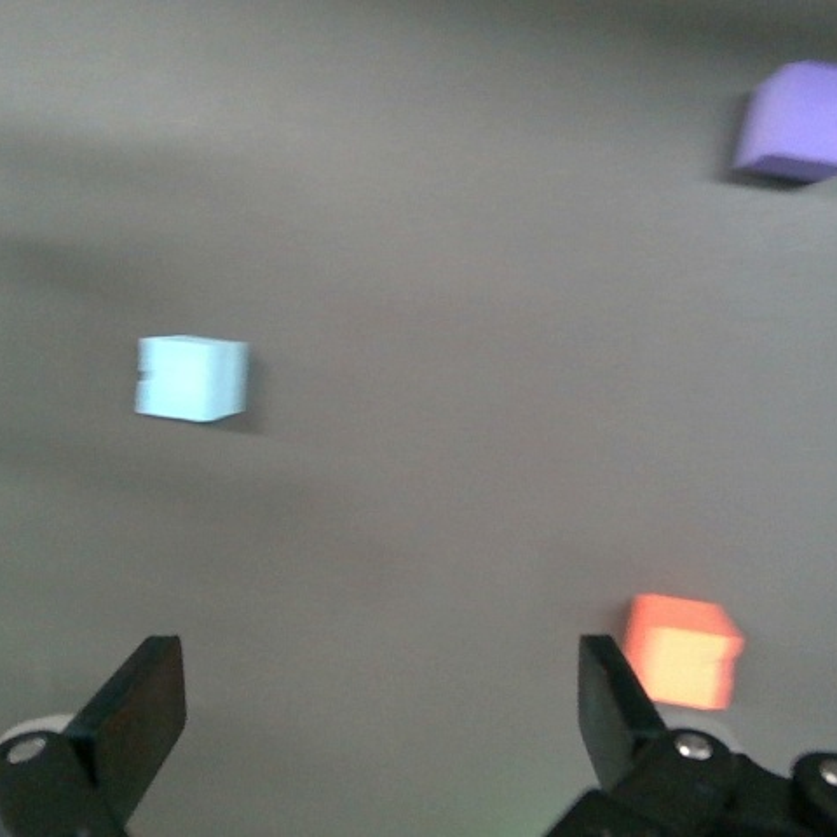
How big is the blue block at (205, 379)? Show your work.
True size ≈ 8.5 cm
Edge pixels: (141, 375), (244, 382)
Size in pixels = √((244 − 141)² + (382 − 375)²) = 103 px
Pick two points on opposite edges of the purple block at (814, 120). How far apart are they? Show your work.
True size ≈ 8.0 cm
Edge pixels: (804, 182), (825, 63)
Size in pixels = √((825 − 804)² + (182 − 63)²) = 121 px
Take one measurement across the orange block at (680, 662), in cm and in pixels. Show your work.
True size ≈ 8.3 cm
Edge pixels: (675, 702), (690, 601)
Size in pixels = √((690 − 675)² + (702 − 601)²) = 102 px
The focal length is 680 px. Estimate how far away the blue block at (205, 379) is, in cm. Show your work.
Depth = focal length × true size ÷ size in pixels = 680 × 8.5 ÷ 103 = 56.1 cm
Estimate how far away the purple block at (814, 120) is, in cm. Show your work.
Depth = focal length × true size ÷ size in pixels = 680 × 8.0 ÷ 121 = 45.0 cm
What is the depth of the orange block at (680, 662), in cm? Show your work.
Depth = focal length × true size ÷ size in pixels = 680 × 8.3 ÷ 102 = 55.3 cm
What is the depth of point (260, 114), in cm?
55.3
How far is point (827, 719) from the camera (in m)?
0.58
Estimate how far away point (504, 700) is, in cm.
61.2
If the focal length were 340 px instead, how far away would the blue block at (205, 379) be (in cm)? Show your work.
Depth = focal length × true size ÷ size in pixels = 340 × 8.5 ÷ 103 = 28.1 cm
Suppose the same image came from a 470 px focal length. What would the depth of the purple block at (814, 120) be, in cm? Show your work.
Depth = focal length × true size ÷ size in pixels = 470 × 8.0 ÷ 121 = 31.1 cm
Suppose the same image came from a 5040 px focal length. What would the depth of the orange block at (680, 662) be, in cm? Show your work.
Depth = focal length × true size ÷ size in pixels = 5040 × 8.3 ÷ 102 = 410.1 cm
